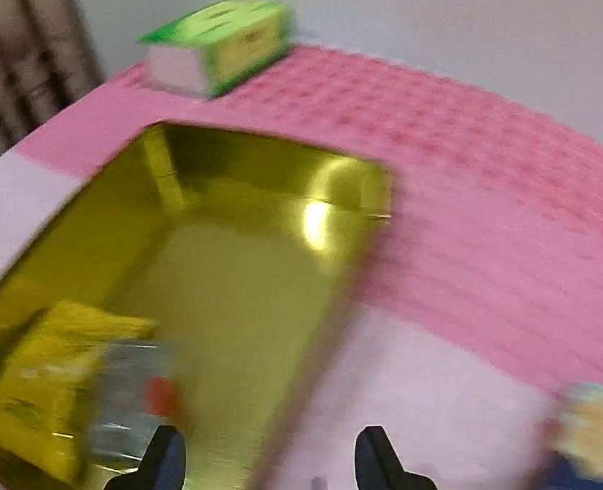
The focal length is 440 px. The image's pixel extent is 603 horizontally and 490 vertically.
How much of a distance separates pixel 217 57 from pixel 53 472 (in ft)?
1.172

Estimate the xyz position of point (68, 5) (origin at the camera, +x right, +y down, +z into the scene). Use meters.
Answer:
(-0.431, -0.491, 0.685)

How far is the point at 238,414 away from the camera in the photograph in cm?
19.7

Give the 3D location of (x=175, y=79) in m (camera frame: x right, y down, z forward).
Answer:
(-0.121, -0.170, 0.410)

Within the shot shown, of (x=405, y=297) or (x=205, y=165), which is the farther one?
(x=205, y=165)

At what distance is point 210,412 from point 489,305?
163mm

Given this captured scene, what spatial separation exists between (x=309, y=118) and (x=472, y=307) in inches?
8.39

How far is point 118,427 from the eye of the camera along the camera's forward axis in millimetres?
166

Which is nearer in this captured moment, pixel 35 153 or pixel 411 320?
pixel 411 320

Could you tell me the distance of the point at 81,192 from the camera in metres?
0.247

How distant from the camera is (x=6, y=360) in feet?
0.677

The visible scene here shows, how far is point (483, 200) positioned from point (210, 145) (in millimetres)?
191

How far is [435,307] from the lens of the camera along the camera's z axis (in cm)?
23.6

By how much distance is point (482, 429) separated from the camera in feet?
0.617

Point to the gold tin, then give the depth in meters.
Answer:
(199,296), 0.246 meters

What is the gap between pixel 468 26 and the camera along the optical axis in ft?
1.230

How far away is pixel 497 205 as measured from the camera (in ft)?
0.952

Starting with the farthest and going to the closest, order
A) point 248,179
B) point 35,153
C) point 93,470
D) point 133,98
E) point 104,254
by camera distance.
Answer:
1. point 133,98
2. point 35,153
3. point 248,179
4. point 104,254
5. point 93,470
